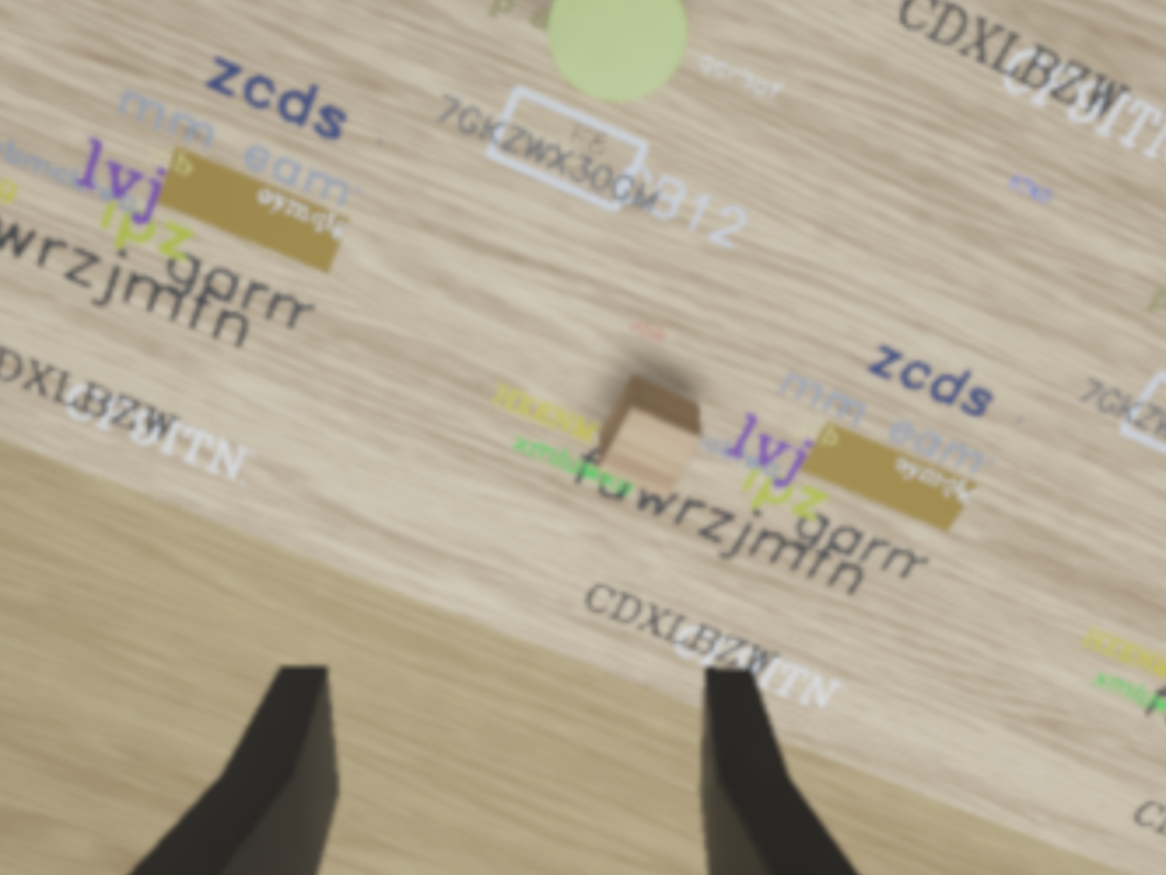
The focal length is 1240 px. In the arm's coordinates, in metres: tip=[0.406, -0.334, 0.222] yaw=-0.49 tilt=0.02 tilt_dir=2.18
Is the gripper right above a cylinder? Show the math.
Cylinder: pixel (618, 22)
Spot straight below the gripper: (592, 106)
Error right in the image ≈ 0.009 m
Error up in the image ≈ 0.038 m
Image right, in the arm's axes = (cos(yaw), sin(yaw)) = (cos(-0.49), sin(-0.49)) = (0.882, -0.471)
Image up, in the arm's axes = (-sin(yaw), cos(yaw)) = (0.471, 0.882)
Move = error right × image right + error up × image up = 0.009 × (0.882, -0.471) + 0.038 × (0.471, 0.882) = (0.026, 0.029) m
New position = tip + move = (0.406, -0.334) + (0.026, 0.029) = (0.432, -0.305) m
Distance to move = √(0.026² + 0.029²) = 0.039 m
Lined up (within 0.02 m)? 0.039 ≥ 0.02, so no
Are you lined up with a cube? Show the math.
Cube: pixel (649, 435)
Spot straight below the gripper: (592, 106)
Error right in the image ≈ 0.021 m
Error up in the image ≈ -0.114 m
Image right, in the arm's axes = (cos(yaw), sin(yaw)) = (cos(-0.49), sin(-0.49)) = (0.882, -0.471)
Image up, in the arm's axes = (-sin(yaw), cos(yaw)) = (0.471, 0.882)
Move = error right × image right + error up × image up = 0.021 × (0.882, -0.471) + (-0.114) × (0.471, 0.882) = (-0.035, -0.110) m
New position = tip + move = (0.406, -0.334) + (-0.035, -0.110) = (0.371, -0.444) m
Distance to move = √((-0.035)² + (-0.110)²) = 0.115 m
Lined up (within 0.02 m)? 0.115 ≥ 0.02, so no
